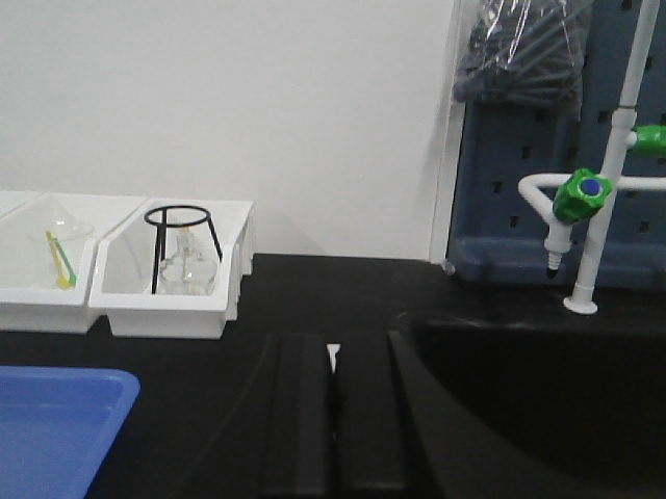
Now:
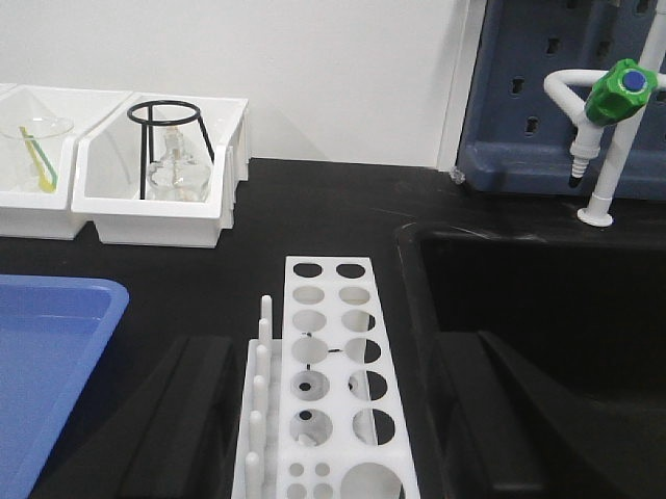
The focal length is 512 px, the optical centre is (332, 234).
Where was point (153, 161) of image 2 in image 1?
[164, 259]
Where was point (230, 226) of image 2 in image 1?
[235, 317]
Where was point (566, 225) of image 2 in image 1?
[553, 312]
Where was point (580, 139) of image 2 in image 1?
[552, 236]
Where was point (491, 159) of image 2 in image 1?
[478, 252]
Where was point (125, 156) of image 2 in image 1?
[139, 254]
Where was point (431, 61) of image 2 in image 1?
[418, 166]
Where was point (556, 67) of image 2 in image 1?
[530, 170]
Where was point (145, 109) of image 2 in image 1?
[159, 213]
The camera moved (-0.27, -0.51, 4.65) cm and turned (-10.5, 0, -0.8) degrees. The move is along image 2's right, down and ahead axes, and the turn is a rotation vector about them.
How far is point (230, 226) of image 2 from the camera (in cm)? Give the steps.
Match in image 1: (235, 317)
Lens distortion: small
With the camera's turn undone = (235, 317) rotated by (10.5, 0, 0.8) degrees = (236, 221)
Disparity in x = 236 - 230 = 6 px, too small to triangulate
Depth by eye ≈ 62.2 cm
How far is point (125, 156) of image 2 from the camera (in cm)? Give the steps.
Match in image 1: (139, 254)
Lens distortion: small
With the camera's turn undone = (139, 254) rotated by (10.5, 0, 0.8) degrees = (137, 157)
Disparity in x = 137 - 125 = 12 px
Pixels from centre = 137 - 332 = -195 px
Depth = (focal length · move right - pixels from centre · move ahead) / disparity = (512 · (-0.27) - (-195) · 4.65) / 12 = (-138.24 - (-906.75)) / 12 = 768.51 / 12 = 64.0 cm
